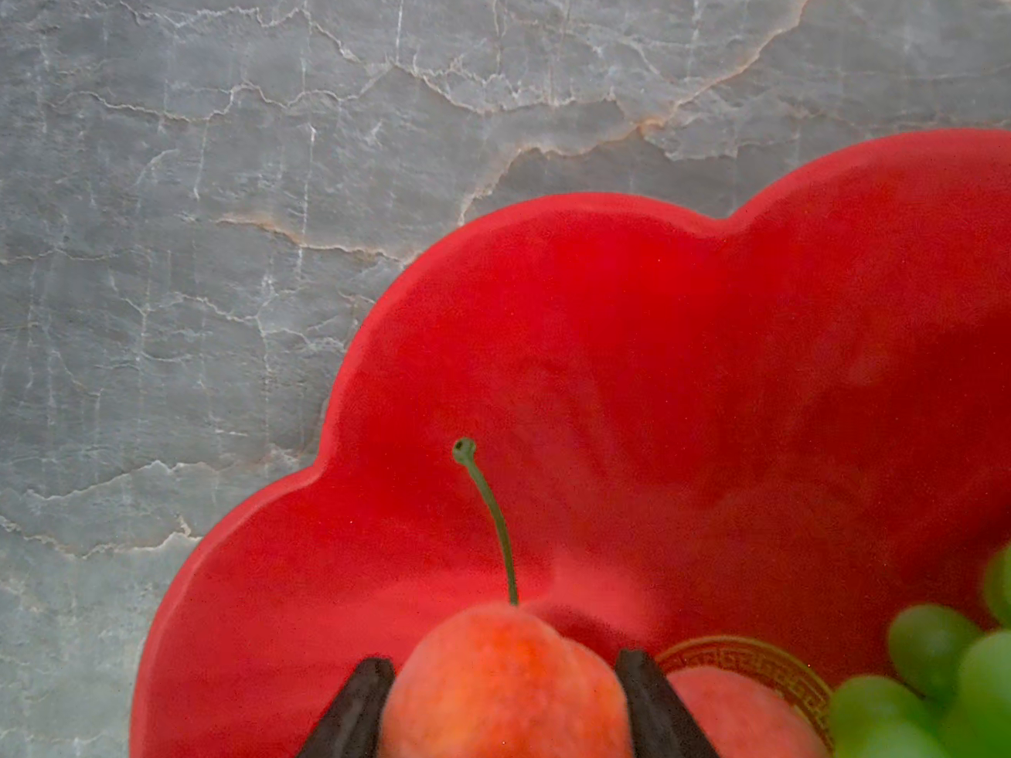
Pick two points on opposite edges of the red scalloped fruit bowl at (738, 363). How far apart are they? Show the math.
Physical span ≈ 10.5 cm
Opposite edges: (604, 194), (721, 633)
Span in the image = √((721 − 604)² + (633 − 194)²) = 454 px
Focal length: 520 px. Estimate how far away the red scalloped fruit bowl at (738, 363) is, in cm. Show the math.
Depth = focal length × physical span ÷ span in the image = 520 × 10.5 ÷ 454 = 12.0 cm
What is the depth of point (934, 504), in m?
0.120
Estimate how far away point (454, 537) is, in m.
0.130
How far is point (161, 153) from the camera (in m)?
0.176
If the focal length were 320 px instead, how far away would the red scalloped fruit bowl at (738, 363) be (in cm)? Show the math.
Depth = focal length × physical span ÷ span in the image = 320 × 10.5 ÷ 454 = 7.4 cm
